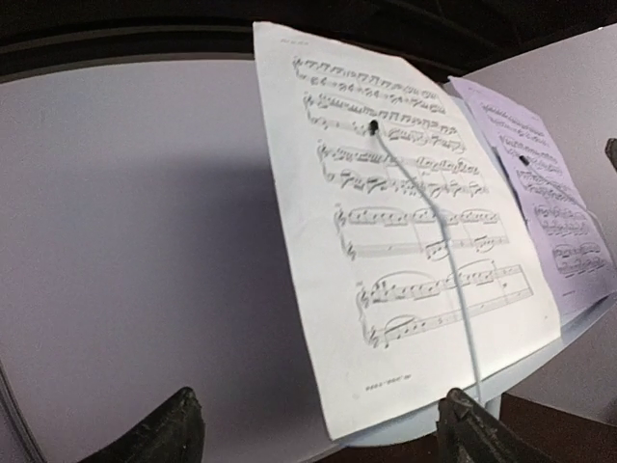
- Looking at this photo, what's the depth of the point at 105,36? Tell me briefly.
- The point at 105,36 is at a depth of 1.522 metres.
- Tell me the distance from the viewpoint to the point at 402,216. Tell me briefly.
- The point at 402,216 sits 0.198 metres from the camera.
- How far from the camera would you say the point at 219,66 is? Use a full sentence.
- Looking through the camera, the point at 219,66 is about 0.593 metres away.
- Using depth, how far is the point at 105,36 from the point at 219,66? Use a full sentence.
- Measured in 3D, the distance from the point at 105,36 to the point at 219,66 is 1.794 metres.
- From where this photo was taken, how far away is the point at 111,340? Use a full sentence.
- From the lens, the point at 111,340 is about 0.501 metres away.
- Could you tell me how far apart the point at 402,216 and the point at 300,241 really are? Use a full sentence.
- The point at 402,216 and the point at 300,241 are 0.073 metres apart.
- Which is nearer in depth, the point at 300,241 or the point at 342,34? Use a full sentence.
- Measured from the camera, the closer of the point at 300,241 and the point at 342,34 is the point at 300,241.
